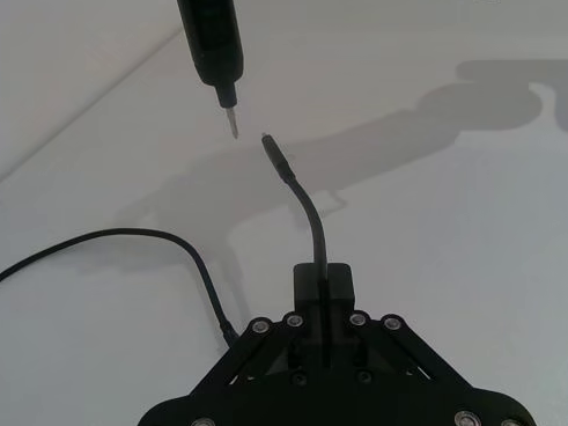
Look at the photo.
Q1. Depth of the point at (500,210) from the viewer?
A1. 12.1 inches

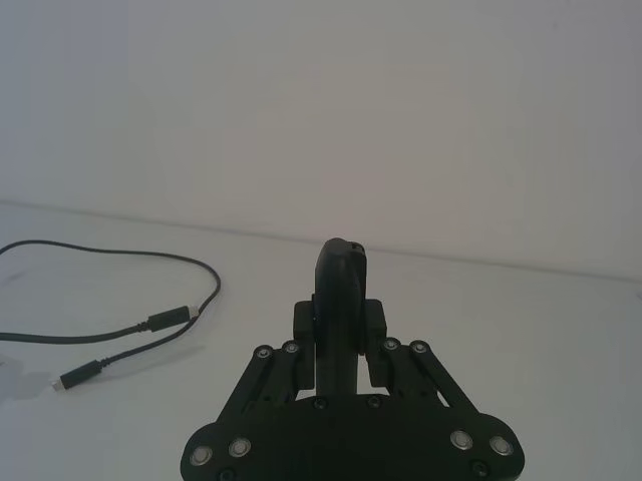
Q2. Depth of the point at (11,208) from the viewer?
A2. 27.5 inches

